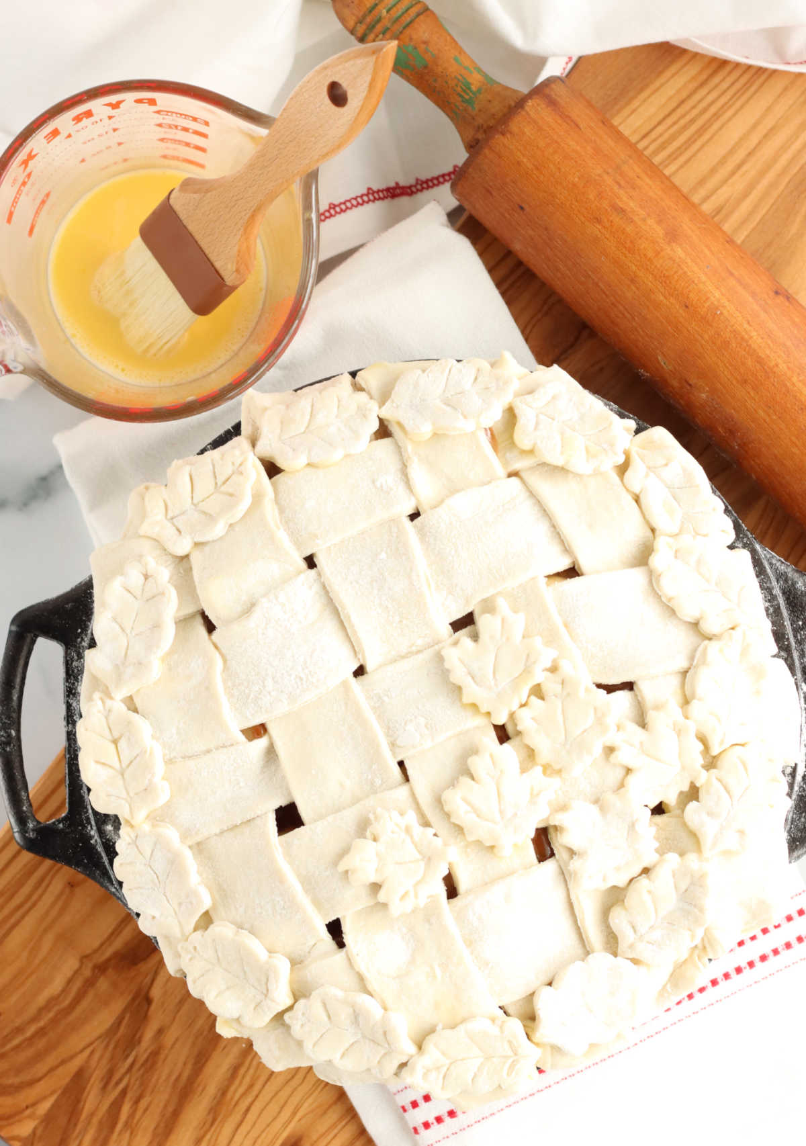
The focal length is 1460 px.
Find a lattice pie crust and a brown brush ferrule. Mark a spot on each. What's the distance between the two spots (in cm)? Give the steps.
Lattice pie crust: pixel (439, 727), depth ≈ 50.3 cm
Brown brush ferrule: pixel (183, 260), depth ≈ 55.3 cm
Difference across the image ≈ 19.7 cm
Depth difference = 55.3 - 50.3 = 5.0 cm
Straight-line distance = √(difference across the image² + depth difference²) = √(19.7² + 5.0²) = 20.3 cm
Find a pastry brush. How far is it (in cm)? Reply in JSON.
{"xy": [235, 205], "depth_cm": 52.9}
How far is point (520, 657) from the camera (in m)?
0.501
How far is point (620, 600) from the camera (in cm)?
51.3
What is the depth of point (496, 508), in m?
0.518
